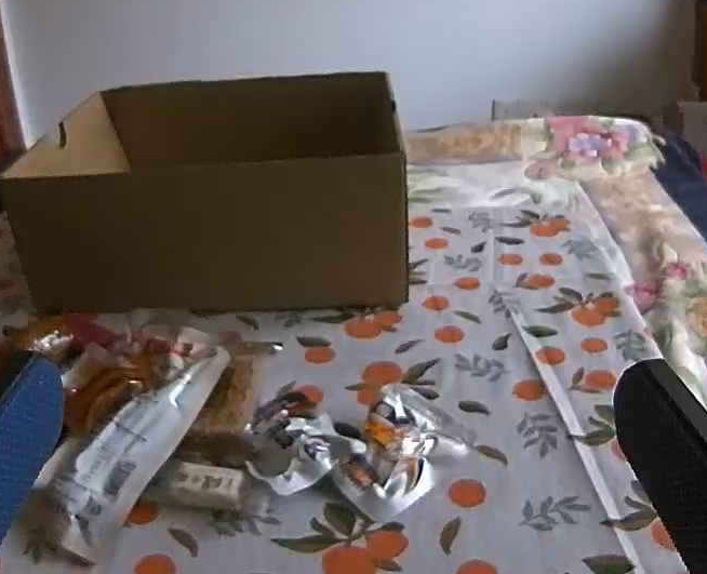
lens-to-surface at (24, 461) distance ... 9 cm
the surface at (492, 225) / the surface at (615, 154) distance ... 90 cm
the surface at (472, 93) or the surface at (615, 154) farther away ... the surface at (472, 93)
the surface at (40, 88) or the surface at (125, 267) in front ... the surface at (125, 267)
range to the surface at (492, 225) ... 61 cm
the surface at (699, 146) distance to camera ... 190 cm
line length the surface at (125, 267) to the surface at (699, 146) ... 195 cm
